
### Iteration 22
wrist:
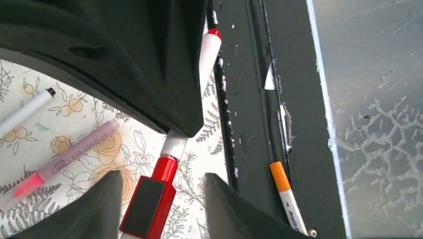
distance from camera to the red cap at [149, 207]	12 cm
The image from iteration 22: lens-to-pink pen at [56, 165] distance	26 cm

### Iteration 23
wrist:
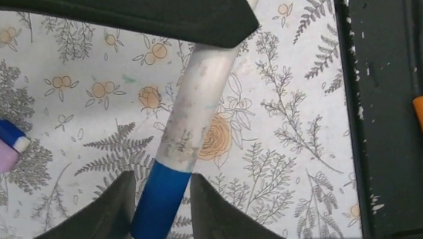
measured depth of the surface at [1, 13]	27 cm
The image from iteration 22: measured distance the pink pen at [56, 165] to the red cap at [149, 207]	18 cm
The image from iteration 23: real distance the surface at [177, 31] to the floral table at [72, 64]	20 cm
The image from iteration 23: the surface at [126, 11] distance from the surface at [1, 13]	24 cm
